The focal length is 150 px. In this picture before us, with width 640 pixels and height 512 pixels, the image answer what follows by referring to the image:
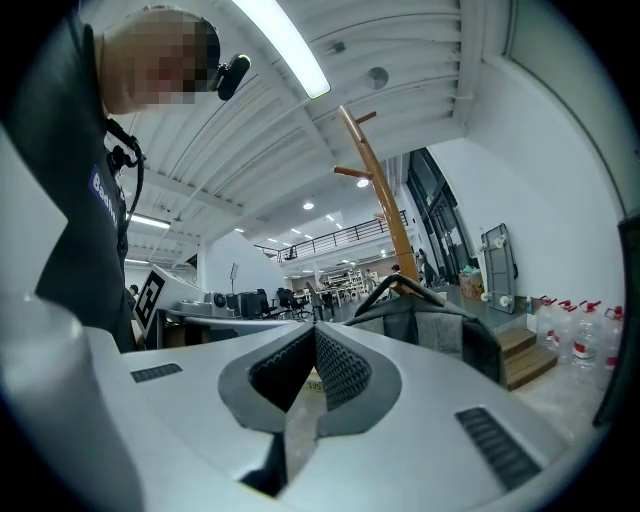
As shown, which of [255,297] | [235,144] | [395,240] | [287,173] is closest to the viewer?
[395,240]

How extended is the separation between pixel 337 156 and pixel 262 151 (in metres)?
0.971

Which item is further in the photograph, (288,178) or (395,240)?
(288,178)

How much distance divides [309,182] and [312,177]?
3.44 inches

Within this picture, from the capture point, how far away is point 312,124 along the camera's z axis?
1.260 m

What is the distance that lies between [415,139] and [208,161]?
258.3 centimetres

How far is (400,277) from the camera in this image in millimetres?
196

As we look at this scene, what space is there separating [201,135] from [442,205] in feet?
15.736

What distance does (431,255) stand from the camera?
13.661 feet

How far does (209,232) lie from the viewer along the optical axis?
2992 millimetres

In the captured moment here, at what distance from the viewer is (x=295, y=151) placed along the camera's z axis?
1691mm

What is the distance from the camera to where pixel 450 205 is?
8.833 feet

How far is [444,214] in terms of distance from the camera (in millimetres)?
3131

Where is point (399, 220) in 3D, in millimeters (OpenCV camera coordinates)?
(159, -63, 273)

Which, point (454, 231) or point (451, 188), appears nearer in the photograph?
point (451, 188)

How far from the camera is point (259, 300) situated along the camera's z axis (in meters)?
4.389

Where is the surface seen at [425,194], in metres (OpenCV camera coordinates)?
(3.146, -1.716, 3.750)

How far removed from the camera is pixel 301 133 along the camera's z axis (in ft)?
4.745

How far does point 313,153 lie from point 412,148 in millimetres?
1292

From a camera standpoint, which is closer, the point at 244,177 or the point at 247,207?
the point at 244,177

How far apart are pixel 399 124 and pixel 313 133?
42.22 inches

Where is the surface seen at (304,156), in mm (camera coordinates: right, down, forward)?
(-194, -1276, 1798)

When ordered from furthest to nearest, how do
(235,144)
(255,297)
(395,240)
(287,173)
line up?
(255,297), (287,173), (235,144), (395,240)
